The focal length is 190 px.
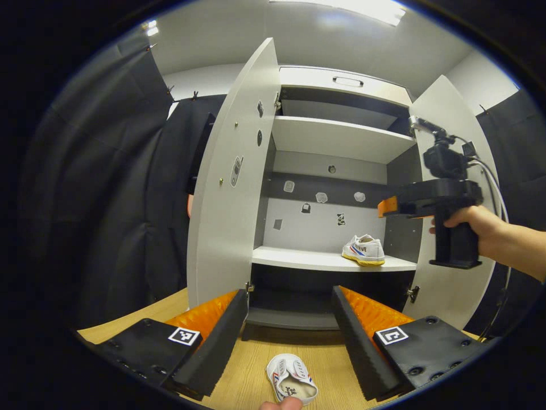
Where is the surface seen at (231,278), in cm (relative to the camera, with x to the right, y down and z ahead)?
(-7.3, 14.0, 28.1)

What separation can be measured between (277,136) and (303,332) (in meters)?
0.76

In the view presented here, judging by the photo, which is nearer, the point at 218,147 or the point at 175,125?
the point at 218,147

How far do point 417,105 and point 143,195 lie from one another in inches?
49.53

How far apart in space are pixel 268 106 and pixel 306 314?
2.064 feet

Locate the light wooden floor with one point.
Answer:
[244, 370]

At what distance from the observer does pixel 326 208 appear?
0.62m

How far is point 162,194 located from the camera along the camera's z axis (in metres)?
0.85

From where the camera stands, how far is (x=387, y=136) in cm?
45.0

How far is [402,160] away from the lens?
1.668 feet

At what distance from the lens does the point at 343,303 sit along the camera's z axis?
0.353ft

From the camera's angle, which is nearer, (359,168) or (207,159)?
(207,159)

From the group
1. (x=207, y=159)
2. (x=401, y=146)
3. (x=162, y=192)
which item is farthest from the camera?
(x=162, y=192)

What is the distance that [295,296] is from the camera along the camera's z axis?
0.54m

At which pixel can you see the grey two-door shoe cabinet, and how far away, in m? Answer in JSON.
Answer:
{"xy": [333, 139], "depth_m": 0.546}

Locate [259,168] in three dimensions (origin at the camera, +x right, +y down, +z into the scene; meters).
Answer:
(-0.031, -0.092, 0.402)

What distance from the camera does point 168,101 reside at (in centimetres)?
91.3

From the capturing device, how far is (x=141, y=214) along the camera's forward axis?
75.7cm

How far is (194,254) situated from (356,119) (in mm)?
734
